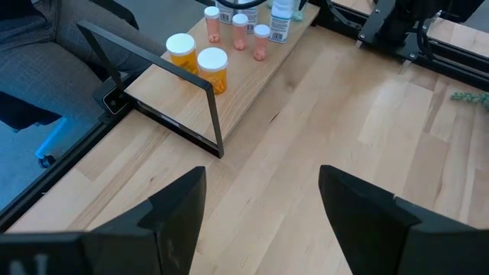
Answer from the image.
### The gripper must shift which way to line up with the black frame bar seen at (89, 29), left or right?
Easy: left.

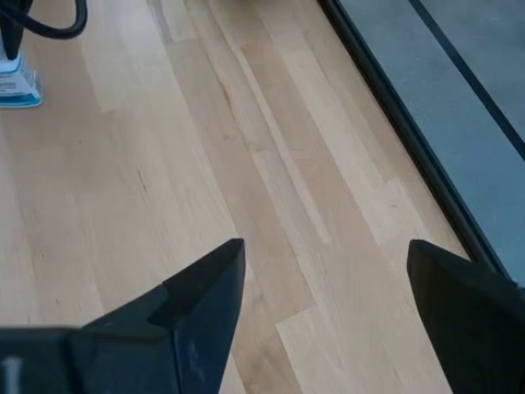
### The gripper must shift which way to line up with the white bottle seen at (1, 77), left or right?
Easy: left.

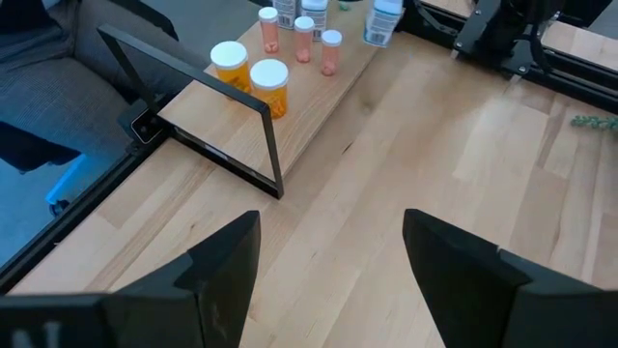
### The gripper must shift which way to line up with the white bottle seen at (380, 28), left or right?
Easy: right.

